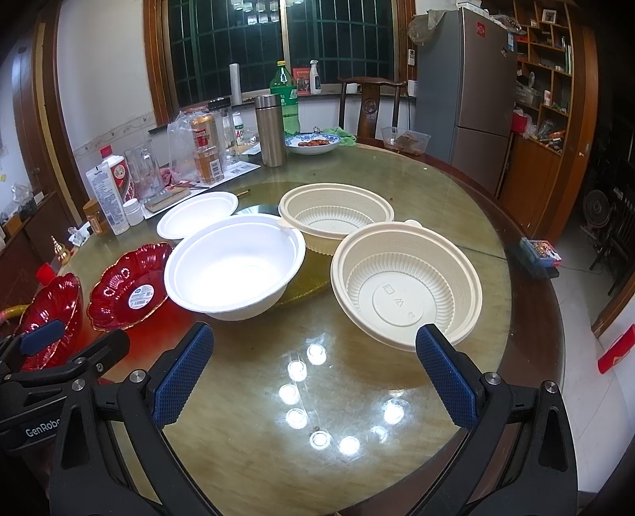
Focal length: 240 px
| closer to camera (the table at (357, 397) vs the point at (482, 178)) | table at (357, 397) |
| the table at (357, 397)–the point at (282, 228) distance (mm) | 197 |
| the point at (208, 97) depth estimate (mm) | 1353 |
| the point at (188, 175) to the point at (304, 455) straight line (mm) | 643 |
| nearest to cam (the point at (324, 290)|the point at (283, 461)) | point at (283, 461) |
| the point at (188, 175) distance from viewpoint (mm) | 558 |
